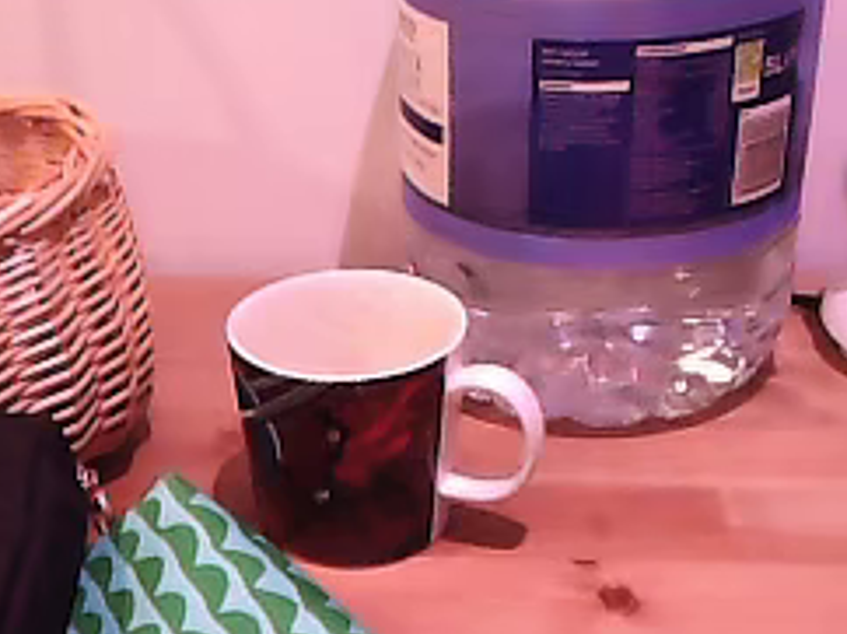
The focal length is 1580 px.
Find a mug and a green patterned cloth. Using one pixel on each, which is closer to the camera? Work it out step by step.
Mug: at (348, 390), depth ≈ 50.3 cm
Green patterned cloth: at (187, 586), depth ≈ 45.5 cm
Depths: 45.5 < 50.3
Closer: green patterned cloth
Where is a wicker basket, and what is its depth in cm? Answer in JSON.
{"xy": [8, 306], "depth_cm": 53.8}
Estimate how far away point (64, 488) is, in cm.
49.3
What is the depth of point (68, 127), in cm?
60.8
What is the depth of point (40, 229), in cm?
54.0
